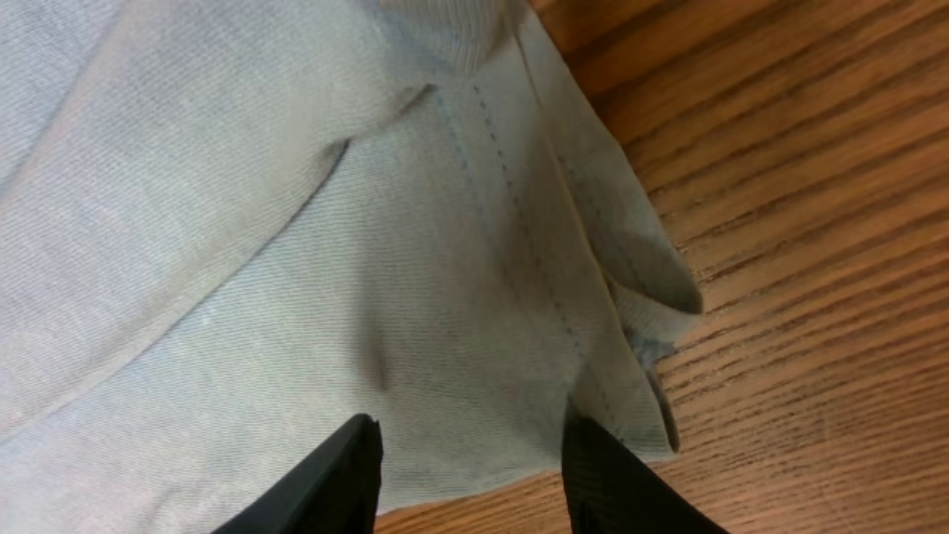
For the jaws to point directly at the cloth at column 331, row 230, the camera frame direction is up.
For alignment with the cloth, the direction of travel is left.
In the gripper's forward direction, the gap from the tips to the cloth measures 19 millimeters.
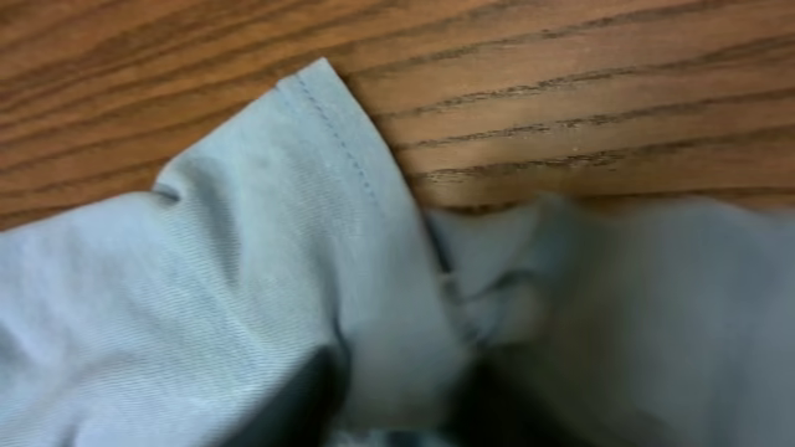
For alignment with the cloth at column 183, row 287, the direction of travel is left.
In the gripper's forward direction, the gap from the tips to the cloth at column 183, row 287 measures 29 millimeters.
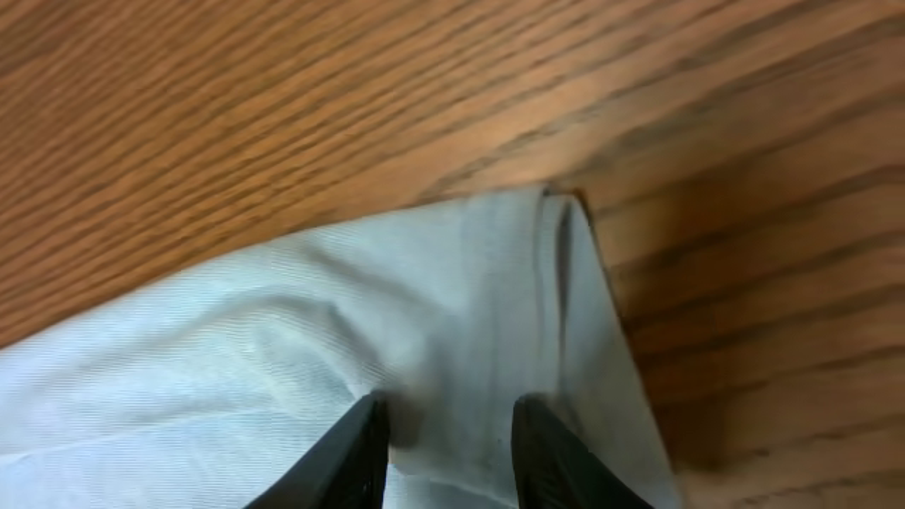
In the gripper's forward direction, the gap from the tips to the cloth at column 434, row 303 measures 17 millimeters.
